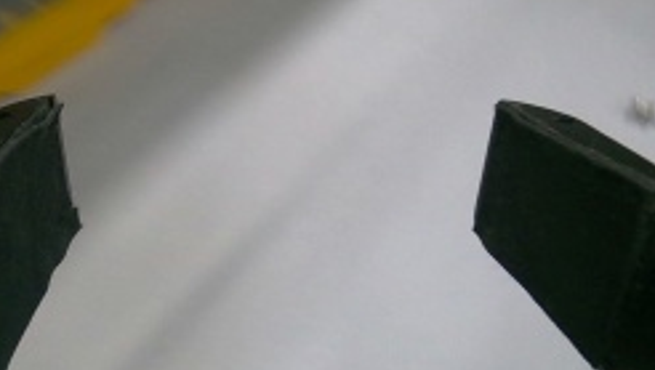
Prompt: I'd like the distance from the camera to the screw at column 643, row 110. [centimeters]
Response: 31.7 centimeters.

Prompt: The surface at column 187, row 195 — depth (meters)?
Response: 0.249 meters.

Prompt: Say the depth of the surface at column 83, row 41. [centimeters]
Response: 27.5 centimeters.

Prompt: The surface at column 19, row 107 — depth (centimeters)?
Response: 9.4 centimeters.

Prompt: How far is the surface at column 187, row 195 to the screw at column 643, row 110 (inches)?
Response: 9.2 inches.

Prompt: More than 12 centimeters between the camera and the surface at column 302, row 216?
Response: Yes.

